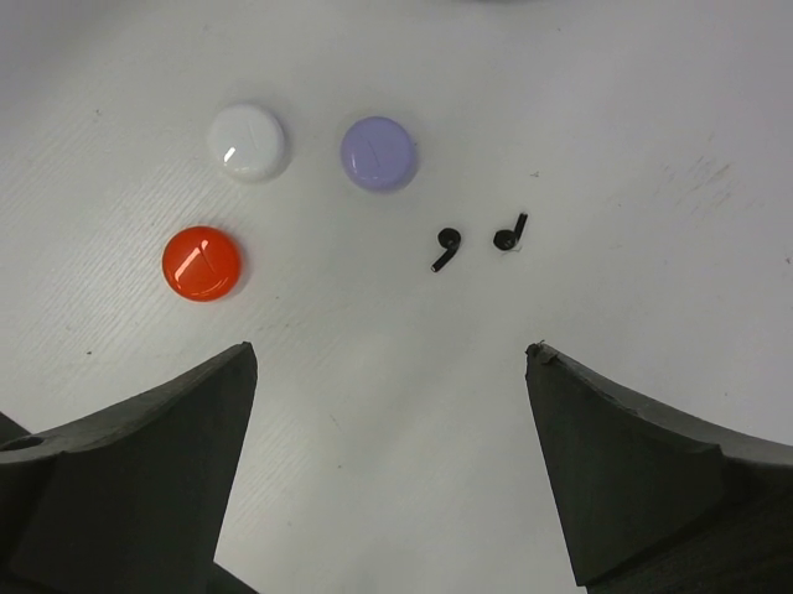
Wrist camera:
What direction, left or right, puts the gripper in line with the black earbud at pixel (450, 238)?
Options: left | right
right
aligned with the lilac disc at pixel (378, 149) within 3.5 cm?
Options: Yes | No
No
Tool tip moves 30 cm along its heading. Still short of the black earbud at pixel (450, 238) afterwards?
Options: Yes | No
No
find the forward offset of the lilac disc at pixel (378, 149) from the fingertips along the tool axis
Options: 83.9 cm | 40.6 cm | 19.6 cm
19.6 cm
